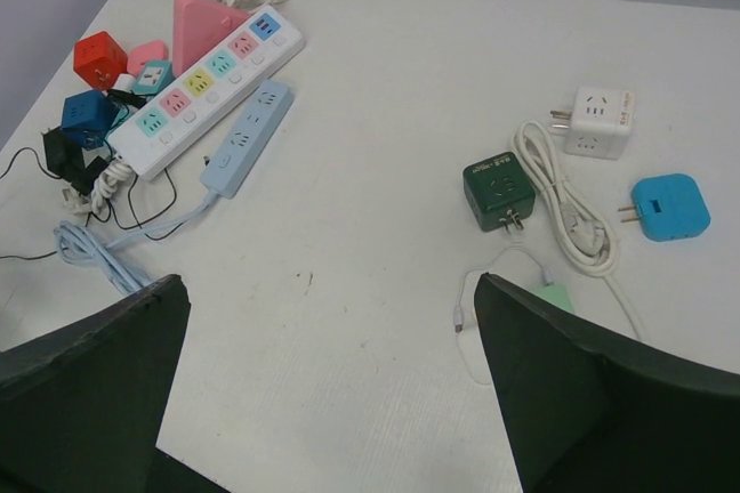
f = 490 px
1. In a left-right mirrored copy of the photo, which side of the pale blue power strip located at [267, 105] is the blue square adapter located at [668, 207] on, left or right?
A) right
B) left
B
2. If a reach ended at the pale blue power strip located at [267, 105] instead of the dark green socket cube located at [499, 193], which way must the arm go to fix it, right or left?
A) left
B) right
B
3. In photo terms, if a rope tied to the dark green socket cube located at [499, 193] is pulled leftwards, does the dark green socket cube located at [499, 193] move away from the centre or toward the centre?
A) away from the centre
B) toward the centre
B
4. If this photo were printed across a two-page spread, which page would the blue square adapter located at [668, 207] be on, right or left?
A) right
B) left
A
